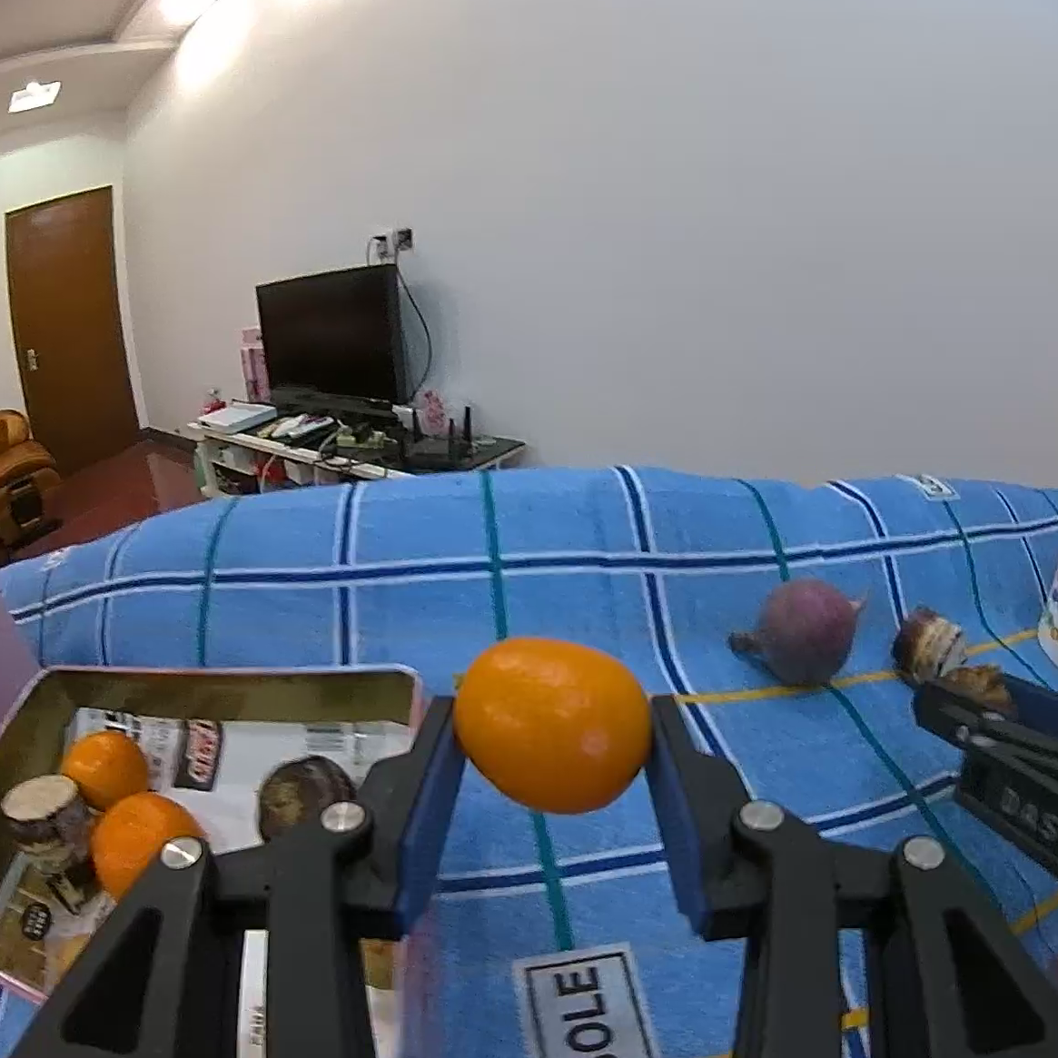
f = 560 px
(1) teleop here, will the orange @ (550, 718) fit between the pads at 0.81 inches open?
Solution: no
(2) Of the dark monitor @ (329, 329) and the orange @ (550, 718), which one is farther from the camera?
Solution: the dark monitor
